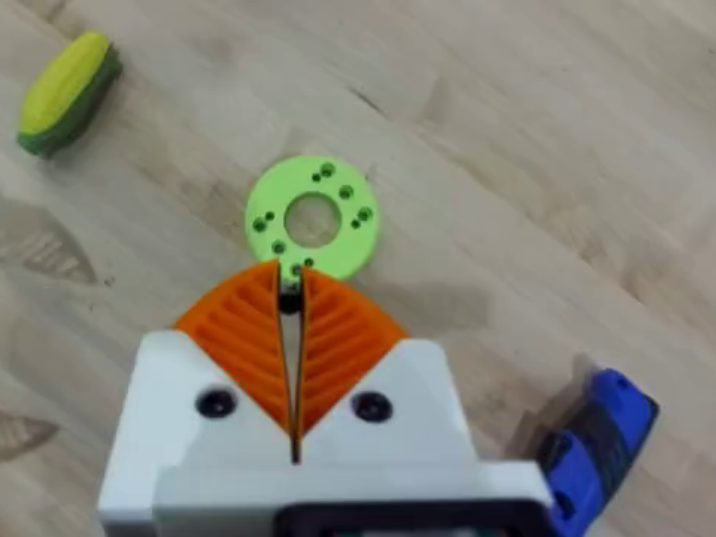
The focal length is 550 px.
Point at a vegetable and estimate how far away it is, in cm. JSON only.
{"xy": [67, 93], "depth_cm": 34.7}
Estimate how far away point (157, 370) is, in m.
0.147
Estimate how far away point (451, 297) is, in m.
0.377
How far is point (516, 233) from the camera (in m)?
0.380
